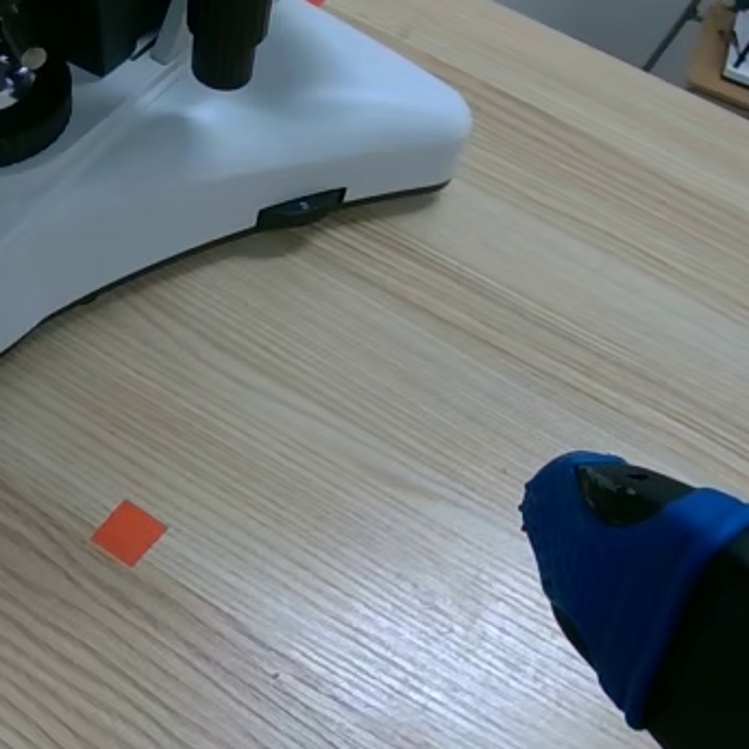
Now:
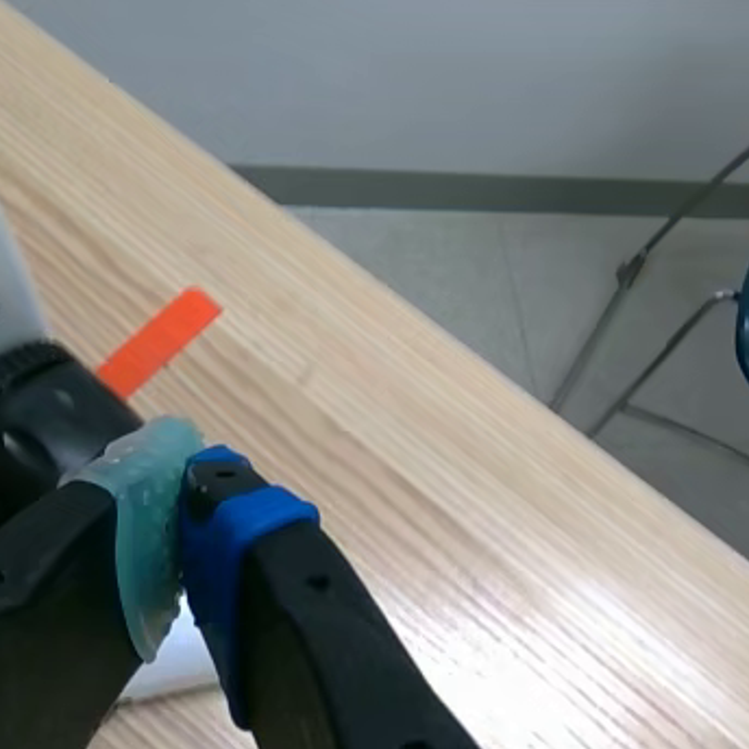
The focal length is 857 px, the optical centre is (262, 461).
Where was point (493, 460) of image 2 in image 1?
[565, 79]
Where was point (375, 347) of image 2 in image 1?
[453, 15]
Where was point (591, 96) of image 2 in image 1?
hidden
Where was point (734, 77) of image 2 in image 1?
out of view
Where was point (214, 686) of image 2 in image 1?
[397, 212]
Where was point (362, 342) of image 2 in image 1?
[443, 13]
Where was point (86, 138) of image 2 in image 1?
out of view
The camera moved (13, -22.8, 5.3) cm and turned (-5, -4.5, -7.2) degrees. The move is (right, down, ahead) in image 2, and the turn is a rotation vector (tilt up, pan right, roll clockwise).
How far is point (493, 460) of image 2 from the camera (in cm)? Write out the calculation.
In image 1: (565, 79)
Lens distortion: small
With the camera's turn undone = (565, 79) rotated by (5, 4.5, 7.2) degrees = (713, 20)
Parallax in y = 20 - 460 = -440 px
Pixels from centre = 20 - 461 = -441 px
Depth = (focal length · move down - pixels from centre · move ahead) / parallax = (857 · (-22.8) - (-441) · 5.3) / (-440) = (-19539.6 - (-2337.3)) / (-440) = -17202.3 / (-440) = 39.1 cm
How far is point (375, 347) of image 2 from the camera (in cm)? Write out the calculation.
In image 1: (453, 15)
Lens distortion: small
With the camera's turn undone = (453, 15) rotated by (5, 4.5, 7.2) degrees = (601, -63)
Parallax in y = -63 - 347 = -410 px
Pixels from centre = -63 - 461 = -524 px
Depth = (focal length · move down - pixels from centre · move ahead) / parallax = (857 · (-22.8) - (-524) · 5.3) / (-410) = (-19539.6 - (-2777.2)) / (-410) = -16762.4 / (-410) = 40.9 cm
